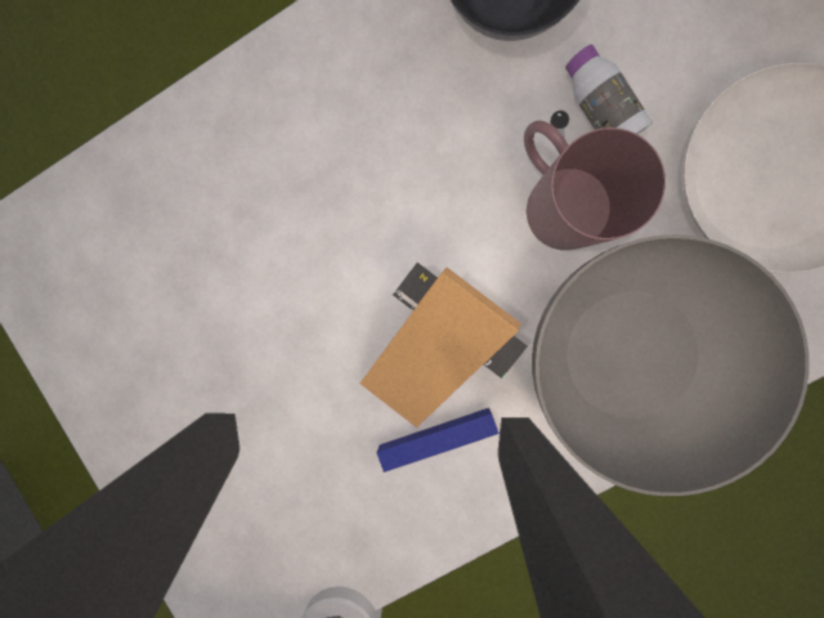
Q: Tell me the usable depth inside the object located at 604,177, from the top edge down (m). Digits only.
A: 0.10
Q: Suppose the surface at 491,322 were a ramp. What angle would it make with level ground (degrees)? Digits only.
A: 33
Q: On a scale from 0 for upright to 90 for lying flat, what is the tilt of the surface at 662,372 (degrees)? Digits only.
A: 90
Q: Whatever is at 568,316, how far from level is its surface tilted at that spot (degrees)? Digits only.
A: 31
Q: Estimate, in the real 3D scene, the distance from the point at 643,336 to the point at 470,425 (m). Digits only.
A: 0.21
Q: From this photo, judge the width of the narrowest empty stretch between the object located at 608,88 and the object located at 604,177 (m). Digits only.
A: 0.02
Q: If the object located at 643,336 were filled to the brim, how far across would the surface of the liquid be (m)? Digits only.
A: 0.23
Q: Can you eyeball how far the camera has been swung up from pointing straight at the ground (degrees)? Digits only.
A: 4
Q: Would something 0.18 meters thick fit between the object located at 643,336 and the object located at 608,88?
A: No
